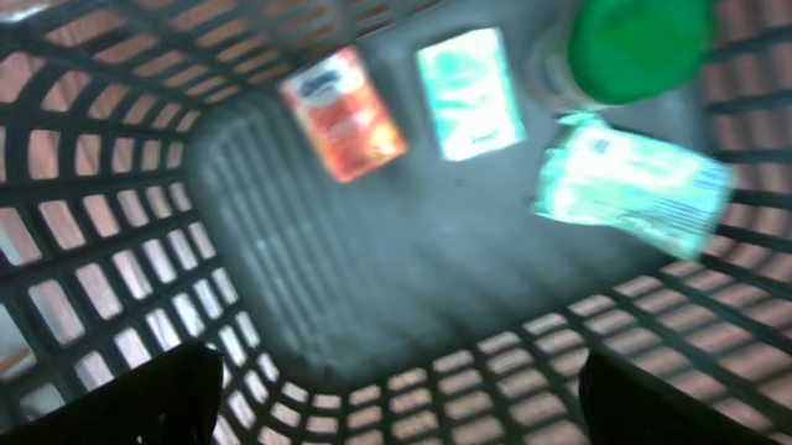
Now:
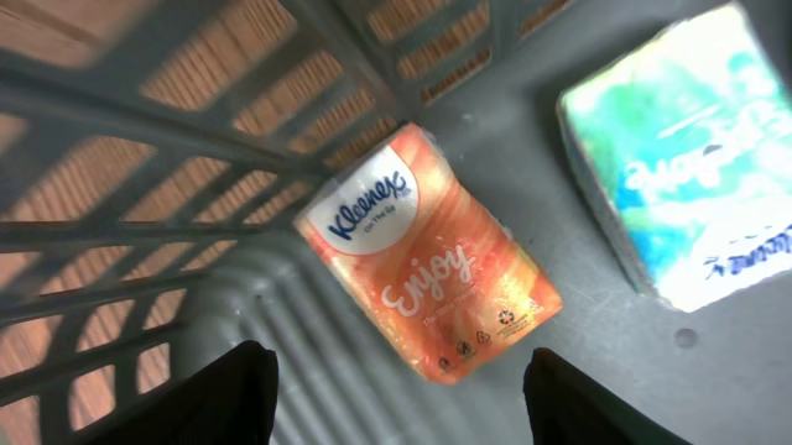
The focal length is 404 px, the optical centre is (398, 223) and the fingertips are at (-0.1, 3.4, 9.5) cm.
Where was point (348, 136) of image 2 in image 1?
[318, 45]
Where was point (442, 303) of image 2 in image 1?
[348, 139]
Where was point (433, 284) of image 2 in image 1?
[345, 129]
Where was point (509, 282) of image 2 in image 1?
[381, 134]
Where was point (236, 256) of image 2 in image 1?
[232, 102]
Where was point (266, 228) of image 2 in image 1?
[254, 87]
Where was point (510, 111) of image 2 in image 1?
[400, 53]
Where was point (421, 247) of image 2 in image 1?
[343, 109]
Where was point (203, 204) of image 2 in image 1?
[235, 57]
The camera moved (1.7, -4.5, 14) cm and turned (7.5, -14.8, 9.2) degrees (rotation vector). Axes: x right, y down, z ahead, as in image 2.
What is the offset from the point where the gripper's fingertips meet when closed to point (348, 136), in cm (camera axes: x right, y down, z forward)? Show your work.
Match in image 1: (318, 45)
Lens distortion: small
Corrected for the turn = (318, 45) rotated by (-7.5, 14.8, -9.2) degrees = (403, 114)
Disparity in x = 403 − 348 = 55 px
Pixels from centre = 403 − 398 = 5 px
Depth = (focal length × move right − pixels from centre × move ahead) ÷ disparity = (404 × 1.7 − 5 × 14) ÷ 55 = (686.8 − 70) ÷ 55 = 616.8 ÷ 55 = 11.2 cm
Right of the camera = (x − centre x) × depth ÷ focal length = (348 − 398) × 11.2 ÷ 404 = -1.4 cm
Down from the camera = (y − centre y) × depth ÷ focal length = (136 − 223) × 11.2 ÷ 404 = -2.4 cm
From the fingertips = (right, down, depth) − fingertips = (-1.4, -2.4, 11.2) − (-0.1, 3.4, 9.5) = (-1.3, -5.8, 1.7) cm
If I closed now, would that point be between the fingertips? no
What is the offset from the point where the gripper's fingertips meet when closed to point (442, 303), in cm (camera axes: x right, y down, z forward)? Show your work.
Match in image 1: (348, 139)
Lens distortion: small
Corrected for the turn = (348, 139) rotated by (-7.5, 14.8, -9.2) degrees = (444, 194)
Disparity in y = 194 − 303 = -109 px
Pixels from centre = 194 − 223 = -29 px
Depth = (focal length × move down − pixels from centre × move ahead) ÷ disparity = (404 × (-4.5) − (-29) × 14) ÷ (-109) = (-1818 − (-406)) ÷ (-109) = -1412 ÷ (-109) = 13.0 cm
Right of the camera = (x − centre x) × depth ÷ focal length = (442 − 398) × 13.0 ÷ 404 = 1.4 cm
Down from the camera = (y − centre y) × depth ÷ focal length = (303 − 223) × 13.0 ÷ 404 = 2.6 cm
From the fingertips = (right, down, depth) − fingertips = (1.4, 2.6, 13.0) − (-0.1, 3.4, 9.5) = (1.5, -0.8, 3.5) cm
If I closed now, would that point be between the fingertips? no
